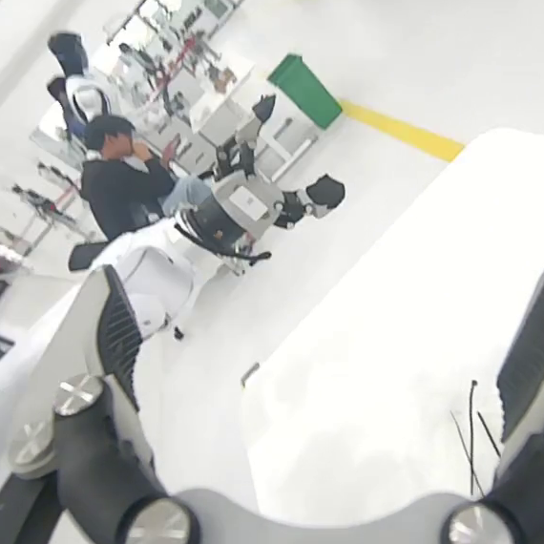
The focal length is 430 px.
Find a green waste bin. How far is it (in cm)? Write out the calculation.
Position in the image: (293, 79)
Edges: (279, 64), (336, 116)
Size in pixels = √((336 − 279)² + (116 − 64)²) = 77 px
Physical size ≈ 48.6 cm
Distance from the camera = focal length × physical size / size in pixels = 430 × 48.6 / 77 = 271.4 cm
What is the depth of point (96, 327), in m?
0.095
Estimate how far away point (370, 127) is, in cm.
242.2
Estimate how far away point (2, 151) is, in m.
5.763
